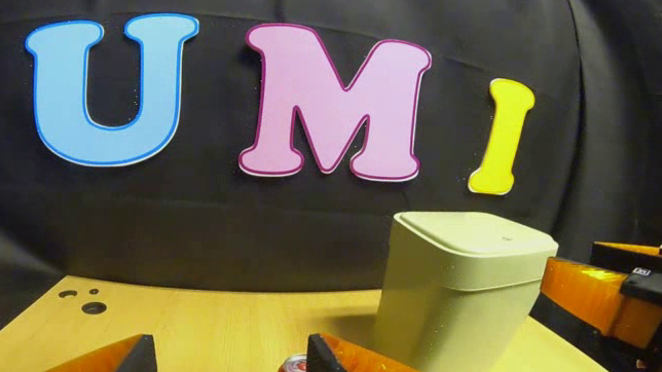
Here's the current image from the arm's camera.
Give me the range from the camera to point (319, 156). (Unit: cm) 61.2
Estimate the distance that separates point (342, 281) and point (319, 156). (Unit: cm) 32.4
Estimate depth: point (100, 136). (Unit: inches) 18.6
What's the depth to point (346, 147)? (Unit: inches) 24.6
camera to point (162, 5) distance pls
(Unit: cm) 46.2
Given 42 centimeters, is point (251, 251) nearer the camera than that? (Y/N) N
